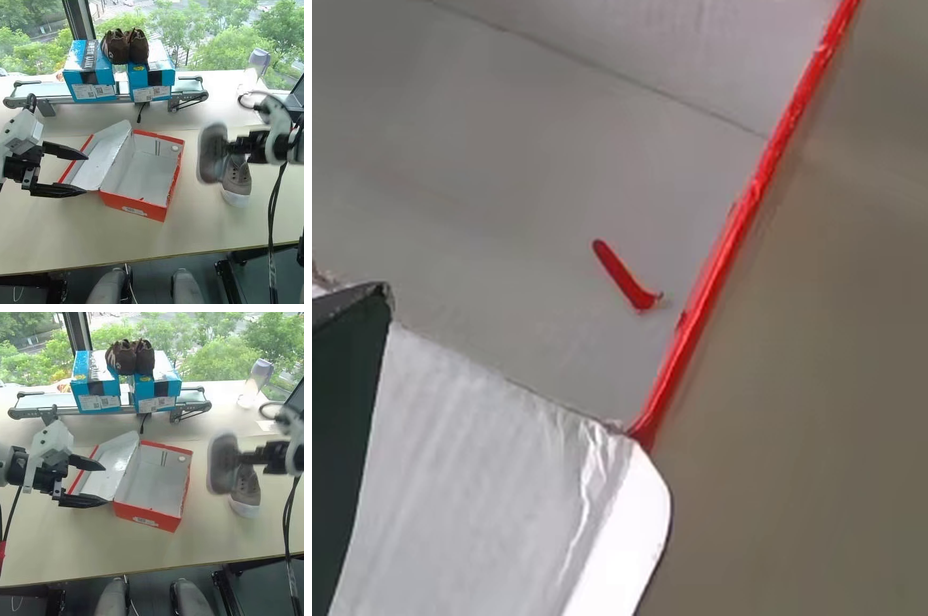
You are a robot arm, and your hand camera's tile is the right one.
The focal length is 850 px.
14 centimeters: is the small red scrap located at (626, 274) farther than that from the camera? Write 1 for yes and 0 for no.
1

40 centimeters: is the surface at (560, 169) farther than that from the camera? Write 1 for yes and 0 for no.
0

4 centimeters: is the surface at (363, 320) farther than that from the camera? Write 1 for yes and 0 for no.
1

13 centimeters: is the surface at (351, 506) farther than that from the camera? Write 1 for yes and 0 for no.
0

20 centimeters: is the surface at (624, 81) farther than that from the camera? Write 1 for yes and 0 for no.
1

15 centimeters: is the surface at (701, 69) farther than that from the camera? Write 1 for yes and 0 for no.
1

